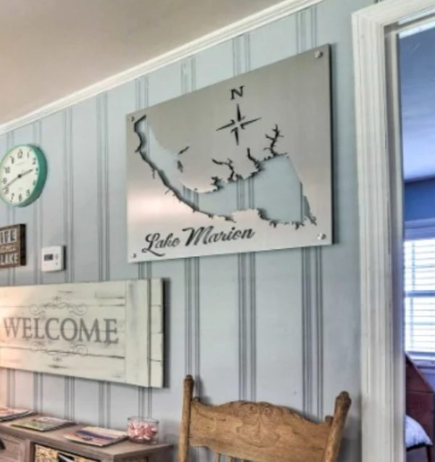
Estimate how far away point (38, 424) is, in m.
2.300
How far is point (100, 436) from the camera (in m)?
2.070
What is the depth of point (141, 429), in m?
2.027
